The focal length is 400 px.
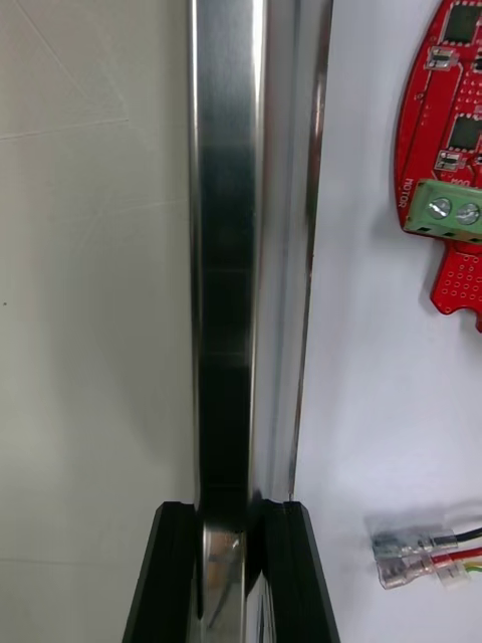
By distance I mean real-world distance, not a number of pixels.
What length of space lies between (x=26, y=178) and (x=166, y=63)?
4.0cm

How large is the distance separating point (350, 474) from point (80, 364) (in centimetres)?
8.0

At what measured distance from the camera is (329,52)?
0.077 m

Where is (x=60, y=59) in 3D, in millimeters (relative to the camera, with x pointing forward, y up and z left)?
(81, 54, 36)

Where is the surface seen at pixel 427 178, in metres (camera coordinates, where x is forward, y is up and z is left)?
(0.081, 0.029, -0.040)

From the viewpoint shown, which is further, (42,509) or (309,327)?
(42,509)

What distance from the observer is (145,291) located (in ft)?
0.318

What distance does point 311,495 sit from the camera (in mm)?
113

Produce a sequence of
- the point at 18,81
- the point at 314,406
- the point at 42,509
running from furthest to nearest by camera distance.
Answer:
the point at 42,509 > the point at 314,406 > the point at 18,81

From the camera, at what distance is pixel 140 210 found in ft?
0.297

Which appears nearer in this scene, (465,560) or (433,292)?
(433,292)

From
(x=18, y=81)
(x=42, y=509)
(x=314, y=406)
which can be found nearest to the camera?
(x=18, y=81)

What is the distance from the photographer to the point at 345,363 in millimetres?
99

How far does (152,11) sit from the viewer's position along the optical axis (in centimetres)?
7.7

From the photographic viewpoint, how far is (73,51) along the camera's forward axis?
0.081 m

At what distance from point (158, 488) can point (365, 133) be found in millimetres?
108

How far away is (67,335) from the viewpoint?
102 millimetres

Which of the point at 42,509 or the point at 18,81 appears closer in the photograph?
the point at 18,81

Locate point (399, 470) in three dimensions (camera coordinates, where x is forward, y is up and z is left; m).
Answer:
(0.108, -0.041, -0.046)

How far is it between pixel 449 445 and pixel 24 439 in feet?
0.390

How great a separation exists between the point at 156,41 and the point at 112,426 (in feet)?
0.307

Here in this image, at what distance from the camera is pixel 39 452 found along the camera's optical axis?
0.116m

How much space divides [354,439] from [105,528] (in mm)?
84
